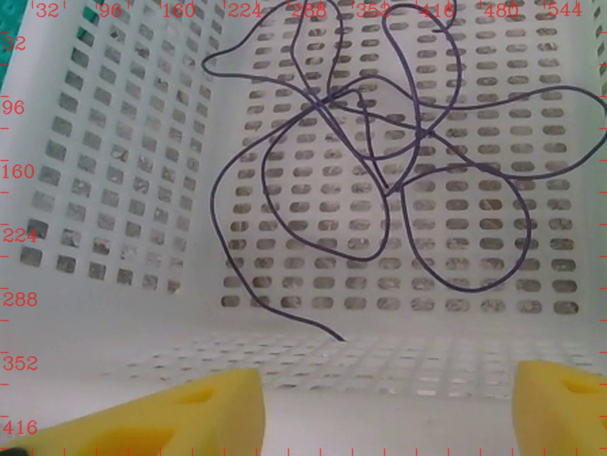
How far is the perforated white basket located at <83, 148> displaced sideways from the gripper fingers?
From here, 12.2 cm left.
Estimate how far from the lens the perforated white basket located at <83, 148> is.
Roughly 21.4 cm from the viewpoint.
